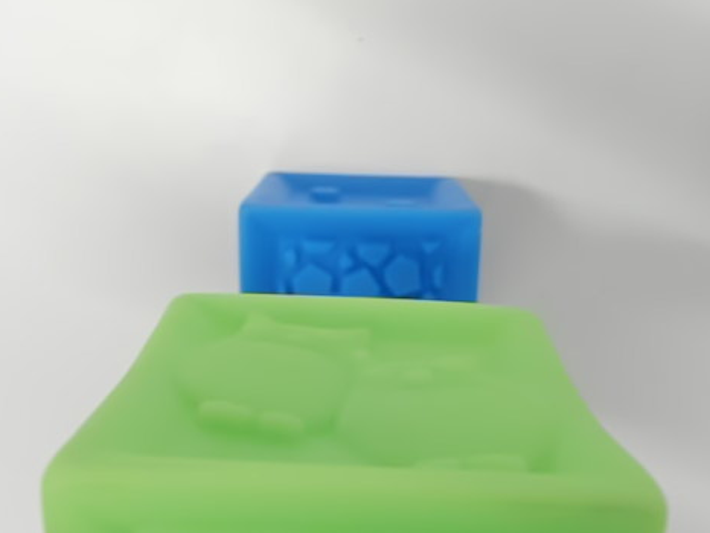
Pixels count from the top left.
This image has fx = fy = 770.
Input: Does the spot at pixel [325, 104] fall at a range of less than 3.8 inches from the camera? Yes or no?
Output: No.
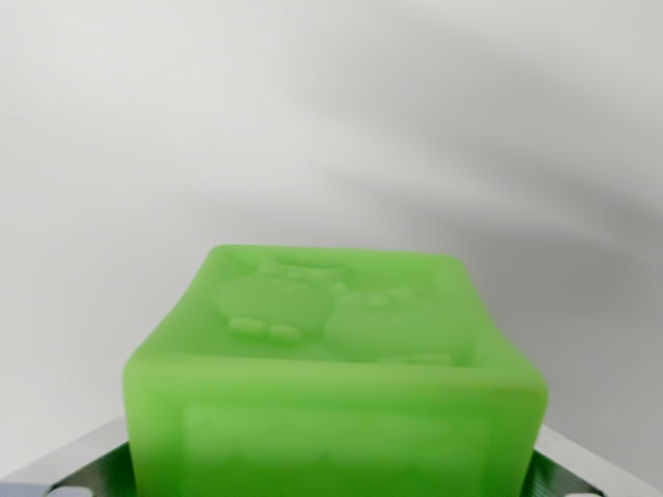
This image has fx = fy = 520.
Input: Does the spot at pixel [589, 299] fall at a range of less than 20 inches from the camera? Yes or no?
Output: Yes.
